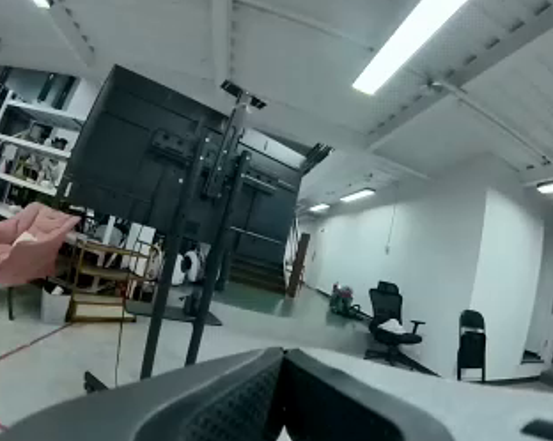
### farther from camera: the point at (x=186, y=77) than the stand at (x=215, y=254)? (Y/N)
Y.

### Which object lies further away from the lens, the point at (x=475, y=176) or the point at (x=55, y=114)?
The point at (x=475, y=176).

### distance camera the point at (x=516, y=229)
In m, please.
Roughly 2.88 m.

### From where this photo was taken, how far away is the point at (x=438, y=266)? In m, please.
Roughly 3.23 m.

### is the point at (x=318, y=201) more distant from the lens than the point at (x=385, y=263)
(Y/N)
Y.

